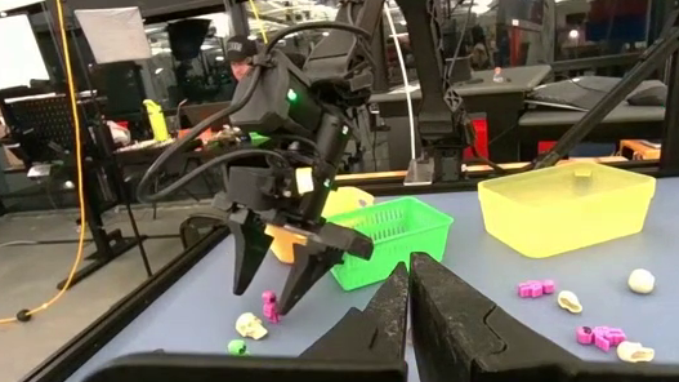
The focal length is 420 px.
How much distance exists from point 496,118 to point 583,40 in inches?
115.49

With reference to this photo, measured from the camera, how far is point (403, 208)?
571mm

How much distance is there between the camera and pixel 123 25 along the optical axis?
336.0 centimetres

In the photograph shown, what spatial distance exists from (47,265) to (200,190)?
1163 millimetres

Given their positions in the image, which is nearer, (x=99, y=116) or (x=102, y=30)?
(x=99, y=116)

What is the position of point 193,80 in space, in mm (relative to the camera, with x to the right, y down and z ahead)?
(-1168, -884, 3422)

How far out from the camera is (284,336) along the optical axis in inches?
15.98

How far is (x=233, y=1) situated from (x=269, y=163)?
3.371 m

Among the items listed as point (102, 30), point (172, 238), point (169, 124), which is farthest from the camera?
point (102, 30)

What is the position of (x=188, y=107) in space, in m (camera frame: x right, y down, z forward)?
(-0.899, -0.495, 2.543)

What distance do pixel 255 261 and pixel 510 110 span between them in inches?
31.70

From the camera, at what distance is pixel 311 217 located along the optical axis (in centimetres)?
41.2

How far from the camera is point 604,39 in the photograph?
323.7cm

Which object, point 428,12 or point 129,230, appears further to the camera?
point 129,230

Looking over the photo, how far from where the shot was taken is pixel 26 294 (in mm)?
2548

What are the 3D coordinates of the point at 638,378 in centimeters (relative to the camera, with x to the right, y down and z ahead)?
(2.5, 1.6, 3.3)

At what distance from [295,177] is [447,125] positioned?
0.388 m

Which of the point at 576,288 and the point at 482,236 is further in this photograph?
the point at 482,236

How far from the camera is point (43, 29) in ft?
10.833

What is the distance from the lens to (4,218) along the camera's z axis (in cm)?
424.4

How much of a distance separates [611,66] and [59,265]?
4.397 meters

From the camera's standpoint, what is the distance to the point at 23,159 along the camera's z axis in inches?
93.36

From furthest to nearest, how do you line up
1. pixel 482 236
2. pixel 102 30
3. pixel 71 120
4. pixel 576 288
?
pixel 102 30, pixel 71 120, pixel 482 236, pixel 576 288
